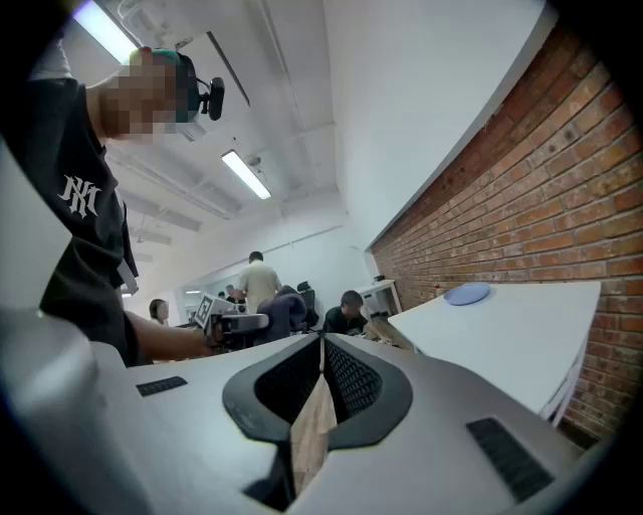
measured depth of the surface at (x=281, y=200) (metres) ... 3.53
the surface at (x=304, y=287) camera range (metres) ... 3.20
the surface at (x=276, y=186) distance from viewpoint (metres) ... 3.04
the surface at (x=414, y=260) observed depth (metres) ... 1.44
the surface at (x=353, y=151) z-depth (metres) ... 1.67
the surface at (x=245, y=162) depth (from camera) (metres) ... 1.78
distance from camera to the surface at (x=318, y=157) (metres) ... 2.51
